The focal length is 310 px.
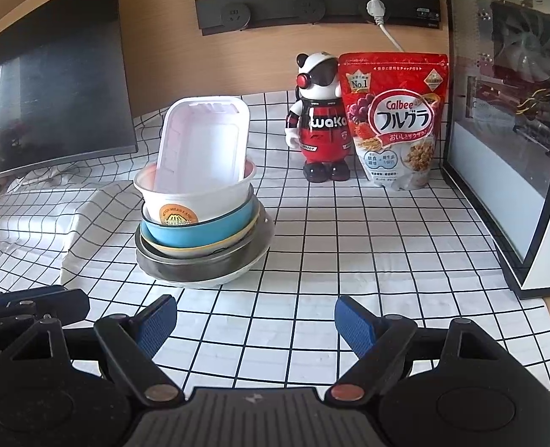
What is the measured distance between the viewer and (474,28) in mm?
355

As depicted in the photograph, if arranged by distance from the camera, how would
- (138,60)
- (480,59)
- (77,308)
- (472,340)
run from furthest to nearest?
(138,60) > (480,59) > (77,308) > (472,340)

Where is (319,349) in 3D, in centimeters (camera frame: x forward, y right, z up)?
(29.7, 4.6, -12.6)

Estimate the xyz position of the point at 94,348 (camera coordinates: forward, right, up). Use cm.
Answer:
(7.5, -5.2, -3.6)

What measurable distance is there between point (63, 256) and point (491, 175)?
713mm

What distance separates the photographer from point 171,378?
0.275m

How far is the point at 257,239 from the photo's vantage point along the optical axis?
0.373 m

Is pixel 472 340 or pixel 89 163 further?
pixel 89 163

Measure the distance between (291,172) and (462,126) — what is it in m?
0.363

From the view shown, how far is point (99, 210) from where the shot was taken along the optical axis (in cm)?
53.5

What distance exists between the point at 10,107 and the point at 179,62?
51.2 centimetres

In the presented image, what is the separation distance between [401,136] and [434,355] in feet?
1.653

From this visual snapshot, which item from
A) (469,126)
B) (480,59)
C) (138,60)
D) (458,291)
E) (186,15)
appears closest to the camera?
(458,291)

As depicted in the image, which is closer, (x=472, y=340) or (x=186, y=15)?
(x=472, y=340)

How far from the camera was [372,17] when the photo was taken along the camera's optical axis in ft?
1.600

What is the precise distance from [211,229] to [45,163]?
639 millimetres

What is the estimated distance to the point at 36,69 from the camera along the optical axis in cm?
54.0

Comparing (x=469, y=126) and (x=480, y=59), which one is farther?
(x=469, y=126)

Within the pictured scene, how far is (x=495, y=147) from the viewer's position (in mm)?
376

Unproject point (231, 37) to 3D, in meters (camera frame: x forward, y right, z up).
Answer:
(0.577, -0.085, 0.393)

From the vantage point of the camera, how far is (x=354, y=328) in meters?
0.111

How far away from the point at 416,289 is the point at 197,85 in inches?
23.29

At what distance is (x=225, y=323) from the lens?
1.100 ft
